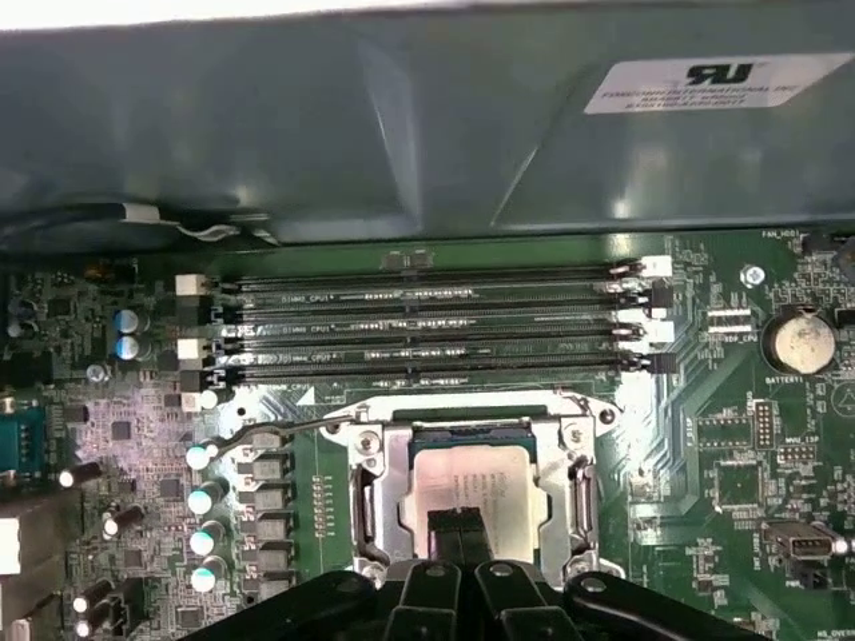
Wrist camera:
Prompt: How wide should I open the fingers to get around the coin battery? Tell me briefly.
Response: Probably around 2.3 cm.

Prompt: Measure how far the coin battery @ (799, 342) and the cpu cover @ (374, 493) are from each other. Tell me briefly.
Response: Roughly 15.1 cm in a straight line.

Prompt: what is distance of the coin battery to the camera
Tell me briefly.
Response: Around 17.5 cm.

